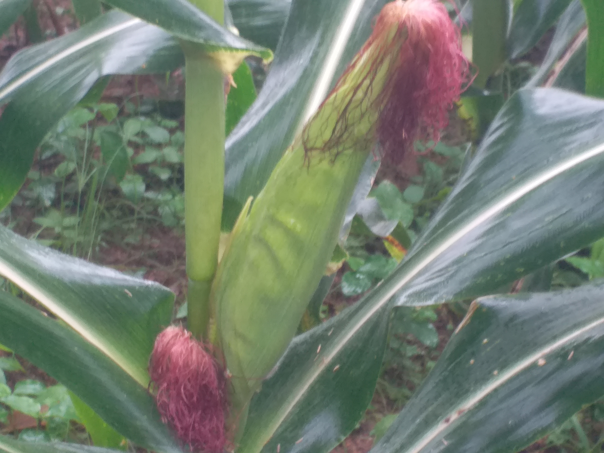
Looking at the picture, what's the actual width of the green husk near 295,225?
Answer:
5.2 cm.
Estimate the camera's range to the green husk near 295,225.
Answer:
43.1 cm.
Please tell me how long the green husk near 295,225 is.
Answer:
24.0 cm.
